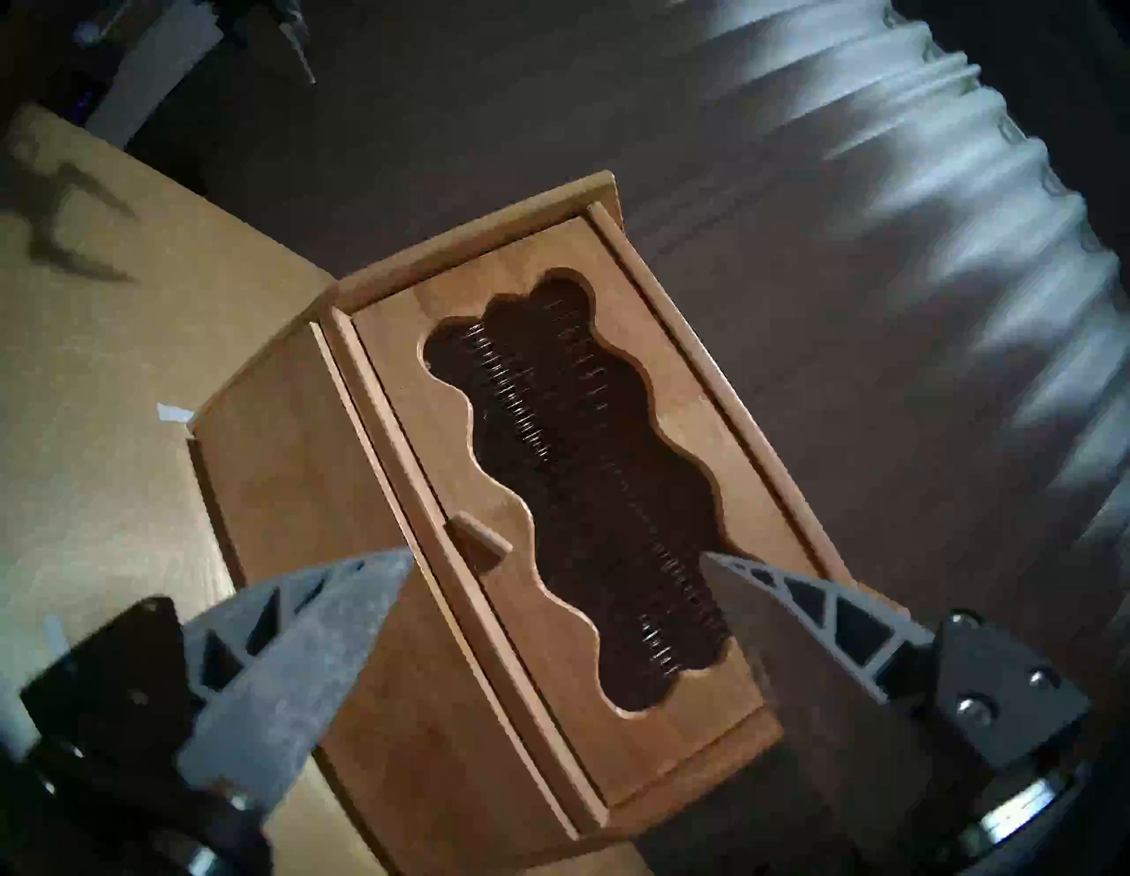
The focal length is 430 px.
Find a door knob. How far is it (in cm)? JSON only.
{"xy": [479, 541], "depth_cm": 26.1}
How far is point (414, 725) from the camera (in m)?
0.236
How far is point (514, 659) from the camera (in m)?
0.244
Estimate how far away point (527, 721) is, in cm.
22.7
